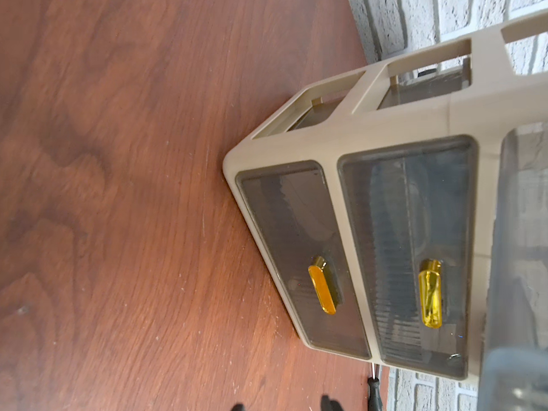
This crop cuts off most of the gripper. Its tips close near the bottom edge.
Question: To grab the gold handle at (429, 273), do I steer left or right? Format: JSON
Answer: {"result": "right"}

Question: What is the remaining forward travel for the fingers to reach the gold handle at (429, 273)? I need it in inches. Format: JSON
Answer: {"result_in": 3.2}

